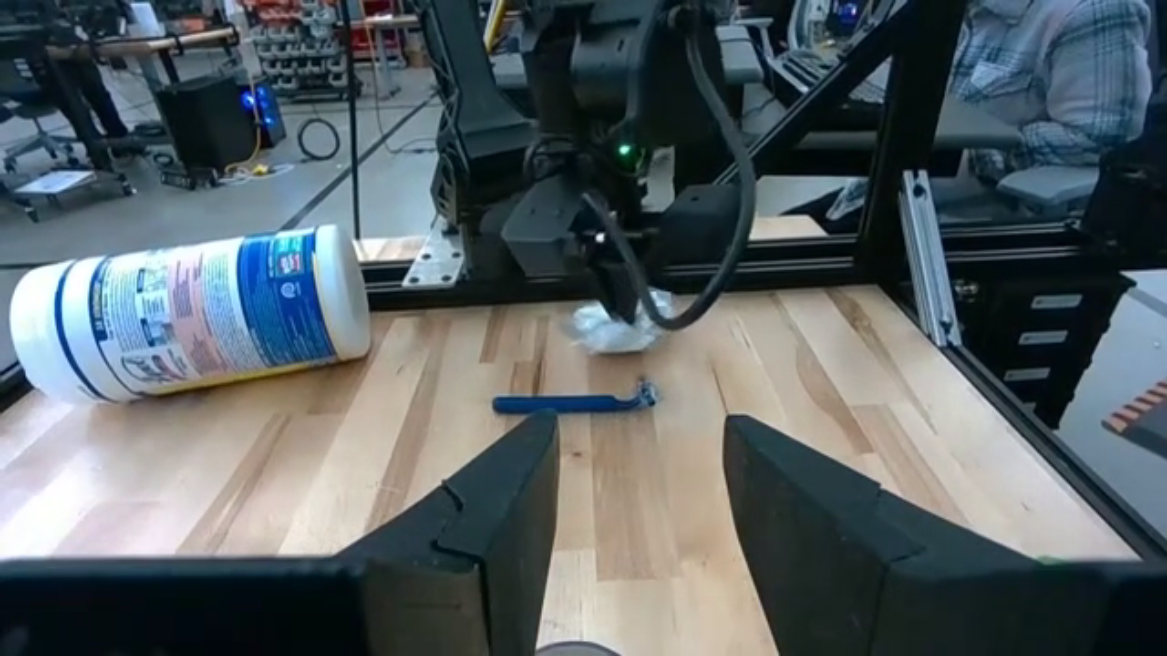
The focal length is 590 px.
Input: How much jaw opening does the blue label @ (278, 263) require?
Output: It's about 4.8 centimeters across.
Input: How long is the blue label @ (278, 263)?
Output: My estimate is 9.5 centimeters.
